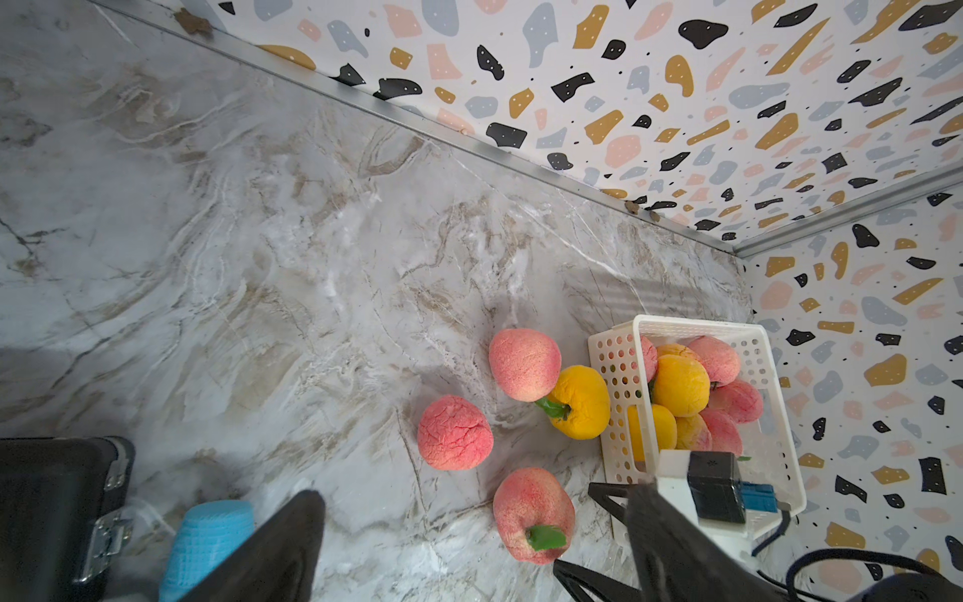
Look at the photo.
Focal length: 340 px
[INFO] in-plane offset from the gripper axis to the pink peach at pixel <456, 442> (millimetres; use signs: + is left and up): (16, -123)
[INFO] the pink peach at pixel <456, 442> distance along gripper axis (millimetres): 138
